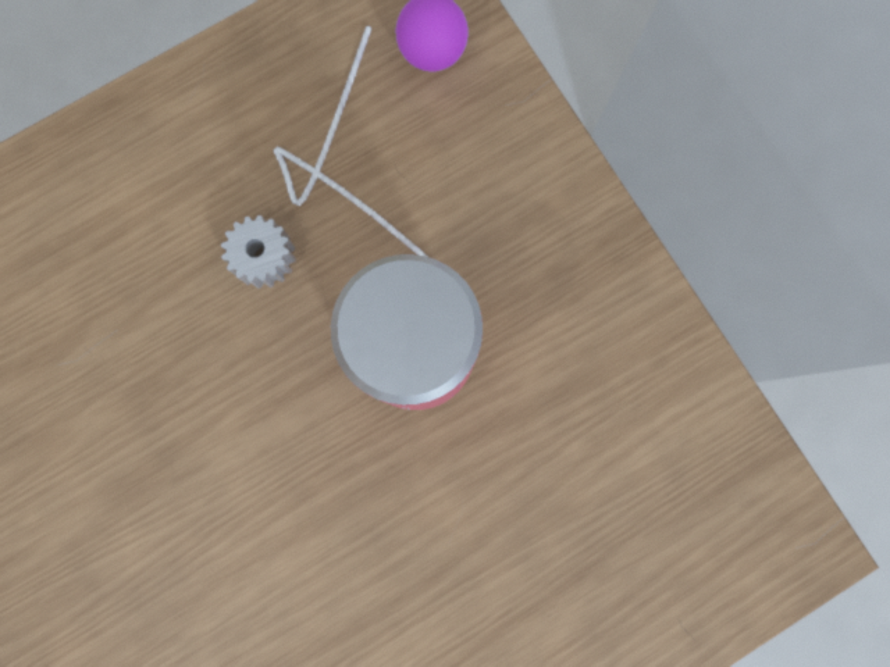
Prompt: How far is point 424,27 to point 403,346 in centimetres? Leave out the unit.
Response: 21.5

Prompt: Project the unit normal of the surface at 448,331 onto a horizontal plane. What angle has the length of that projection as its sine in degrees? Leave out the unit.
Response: 0

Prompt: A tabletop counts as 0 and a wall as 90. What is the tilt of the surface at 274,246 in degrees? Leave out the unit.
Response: 0

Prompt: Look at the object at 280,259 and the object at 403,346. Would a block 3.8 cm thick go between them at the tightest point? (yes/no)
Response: Yes

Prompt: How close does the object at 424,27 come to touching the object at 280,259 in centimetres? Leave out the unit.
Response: 13.5

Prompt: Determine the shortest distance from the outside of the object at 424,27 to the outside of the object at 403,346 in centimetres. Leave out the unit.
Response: 14.4

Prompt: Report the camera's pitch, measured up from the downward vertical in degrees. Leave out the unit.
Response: 8

